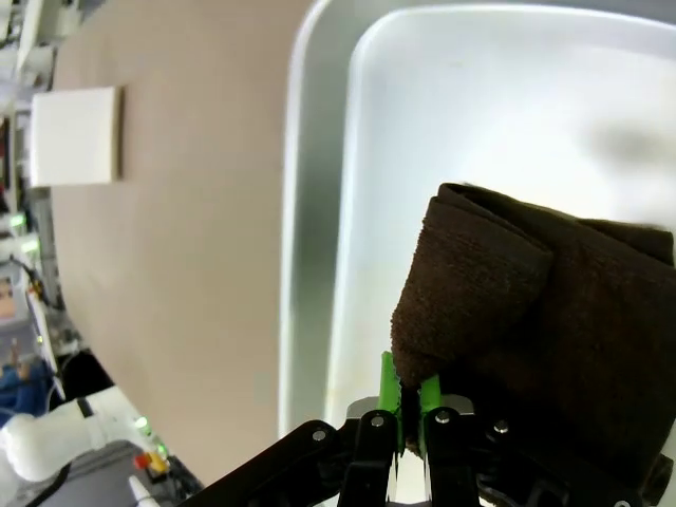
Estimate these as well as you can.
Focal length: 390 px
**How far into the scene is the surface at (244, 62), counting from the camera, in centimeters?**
21.6 centimeters

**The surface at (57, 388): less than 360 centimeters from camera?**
yes

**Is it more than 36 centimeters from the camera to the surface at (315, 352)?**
no

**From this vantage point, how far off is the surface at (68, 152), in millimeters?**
331 millimeters

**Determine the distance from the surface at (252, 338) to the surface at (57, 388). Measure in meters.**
2.272 meters

